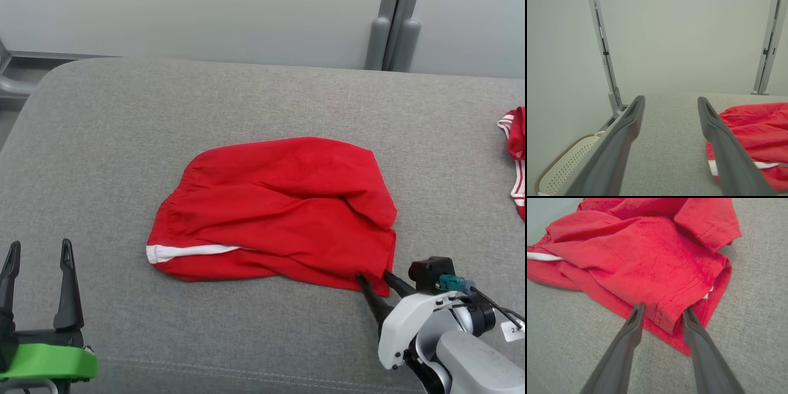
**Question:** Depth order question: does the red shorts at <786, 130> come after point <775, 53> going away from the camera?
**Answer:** no

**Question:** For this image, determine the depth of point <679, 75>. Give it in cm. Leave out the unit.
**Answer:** 87.9

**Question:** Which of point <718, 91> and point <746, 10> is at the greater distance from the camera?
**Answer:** point <718, 91>

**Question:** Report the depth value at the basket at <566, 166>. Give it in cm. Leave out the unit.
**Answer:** 58.8

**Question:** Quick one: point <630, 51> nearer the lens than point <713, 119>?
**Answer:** no

